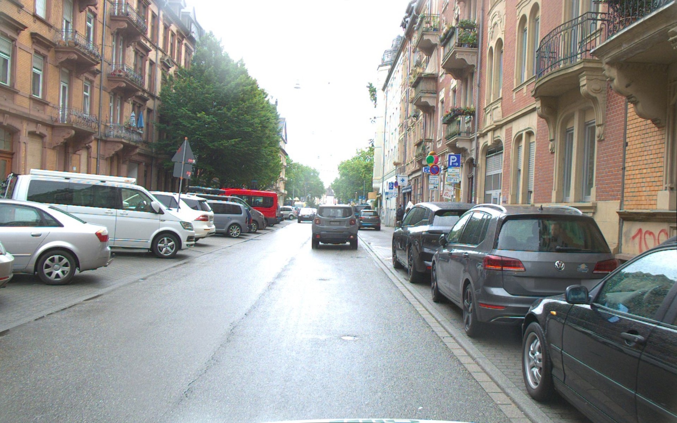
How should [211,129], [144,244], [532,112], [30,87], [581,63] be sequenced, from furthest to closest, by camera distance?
[211,129]
[30,87]
[532,112]
[144,244]
[581,63]

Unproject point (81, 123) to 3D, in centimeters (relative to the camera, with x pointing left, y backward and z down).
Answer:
(1470, -3190, -453)

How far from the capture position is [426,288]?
1095cm

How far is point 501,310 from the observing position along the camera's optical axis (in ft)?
21.1

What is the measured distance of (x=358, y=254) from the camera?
19.2 meters

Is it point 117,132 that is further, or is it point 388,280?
point 117,132

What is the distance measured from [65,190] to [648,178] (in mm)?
13431

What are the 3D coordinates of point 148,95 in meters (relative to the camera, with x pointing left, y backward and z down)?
(14.69, -42.70, -8.03)

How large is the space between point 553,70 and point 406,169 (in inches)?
1295

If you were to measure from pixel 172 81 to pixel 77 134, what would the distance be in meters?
11.5

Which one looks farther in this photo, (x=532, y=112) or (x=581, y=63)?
(x=532, y=112)

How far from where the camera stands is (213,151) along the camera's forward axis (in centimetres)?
4304

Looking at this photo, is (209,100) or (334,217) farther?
(209,100)

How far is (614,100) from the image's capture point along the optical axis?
1163 cm

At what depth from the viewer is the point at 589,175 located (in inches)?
521

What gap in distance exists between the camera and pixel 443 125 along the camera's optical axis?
30.6 m

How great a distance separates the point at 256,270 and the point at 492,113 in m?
11.5

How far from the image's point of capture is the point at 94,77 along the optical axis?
33315 millimetres

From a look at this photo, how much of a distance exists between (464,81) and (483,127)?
497 cm

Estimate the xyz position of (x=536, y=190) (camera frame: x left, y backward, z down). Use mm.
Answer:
(-5467, -16173, -473)

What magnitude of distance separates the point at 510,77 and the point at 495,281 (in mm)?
14102

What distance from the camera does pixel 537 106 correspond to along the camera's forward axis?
1476cm

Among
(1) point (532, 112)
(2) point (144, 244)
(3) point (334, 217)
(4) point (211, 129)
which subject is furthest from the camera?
(4) point (211, 129)
